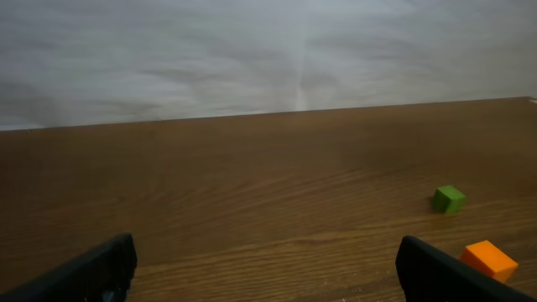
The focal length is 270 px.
Current distance from fingertips to the green cube? Roughly is fine.
Answer: Estimated at 37 centimeters.
